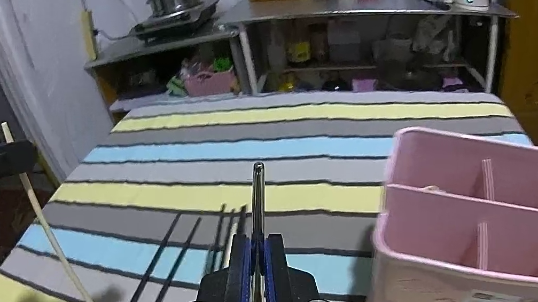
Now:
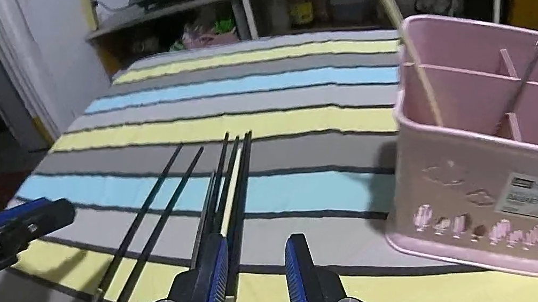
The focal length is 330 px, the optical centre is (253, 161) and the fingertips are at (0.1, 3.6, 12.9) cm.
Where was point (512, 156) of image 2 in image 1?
[474, 280]
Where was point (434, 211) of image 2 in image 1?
out of view
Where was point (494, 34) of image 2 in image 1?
[478, 147]
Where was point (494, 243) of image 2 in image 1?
out of view
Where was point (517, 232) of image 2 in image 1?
out of view
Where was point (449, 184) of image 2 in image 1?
[418, 292]
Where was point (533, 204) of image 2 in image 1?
out of view
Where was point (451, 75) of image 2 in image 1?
[430, 197]
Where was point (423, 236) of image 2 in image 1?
out of view
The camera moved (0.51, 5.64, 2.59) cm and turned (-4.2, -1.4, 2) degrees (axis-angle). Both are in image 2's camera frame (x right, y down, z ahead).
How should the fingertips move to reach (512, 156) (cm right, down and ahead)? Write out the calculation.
Same point in image 1: (474, 280)
Lens distortion: too large to triangulate
Depth ≈ 12.8 cm
Right of the camera ≈ 13.1 cm
Down from the camera ≈ -0.3 cm
Offset = (right, down, depth) - fingertips = (13.1, -0.3, 12.8) - (0.1, 3.6, 12.9) = (13.0, -3.9, -0.1) cm
Between the fingers? no
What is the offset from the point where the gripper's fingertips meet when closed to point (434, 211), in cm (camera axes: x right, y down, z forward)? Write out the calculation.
Same point in image 1: out of view, so can't triangulate
Depth ≈ 18.4 cm
Right of the camera ≈ 11.4 cm
Down from the camera ≈ 3.2 cm
Offset = (right, down, depth) - fingertips = (11.4, 3.2, 18.4) - (0.1, 3.6, 12.9) = (11.3, -0.4, 5.5) cm
Between the fingers? no
